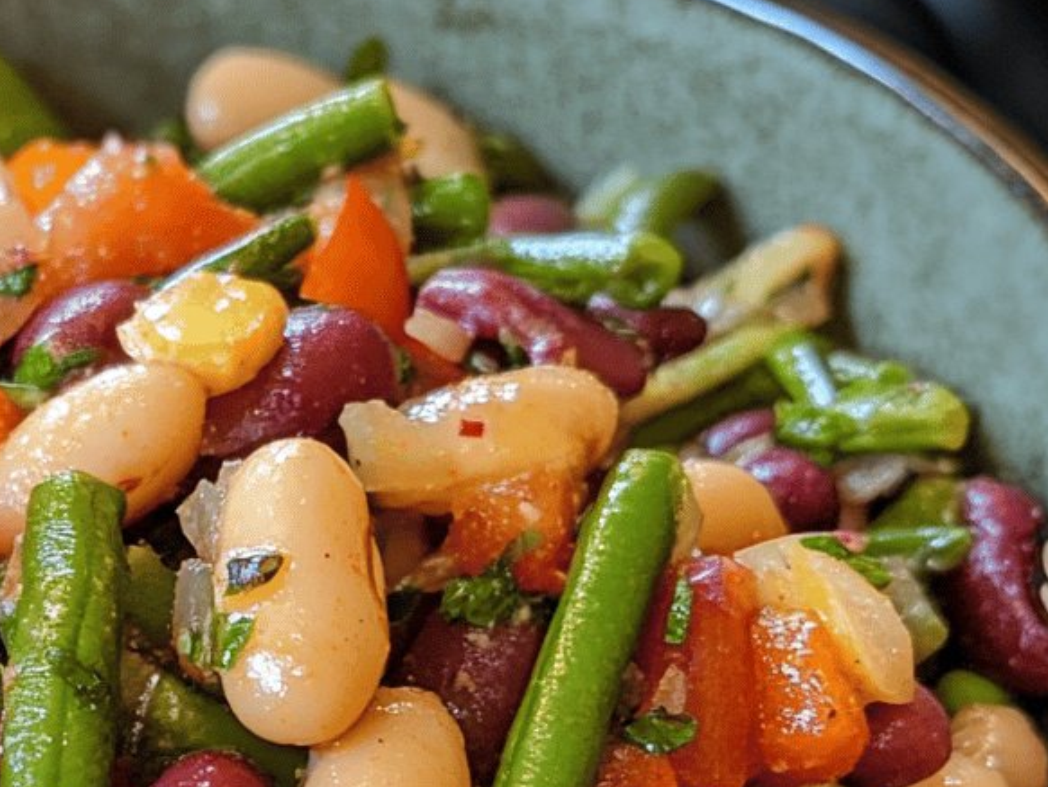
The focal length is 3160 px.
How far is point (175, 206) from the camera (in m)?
0.214
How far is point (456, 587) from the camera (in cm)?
19.5
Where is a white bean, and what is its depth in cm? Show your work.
Location: (303, 591)
Endpoints: (292, 436), (310, 742)
Size in the image = sqrt((310 - 292)^2 + (742 - 436)^2) = 307 px
Actual size ≈ 1.8 cm
Distance from the camera = focal length * actual size / size in the image = 3160 * 1.8 / 307 = 18.5 cm
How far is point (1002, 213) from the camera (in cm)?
22.1
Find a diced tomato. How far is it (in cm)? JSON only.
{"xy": [706, 676], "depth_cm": 19.3}
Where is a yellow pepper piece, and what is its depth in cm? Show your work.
Location: (209, 328)
Endpoints: (117, 332), (281, 325)
Size in the image = sqrt((281 - 117)^2 + (332 - 325)^2) = 164 px
Actual size ≈ 1.0 cm
Distance from the camera = focal length * actual size / size in the image = 3160 * 1.0 / 164 = 19.3 cm
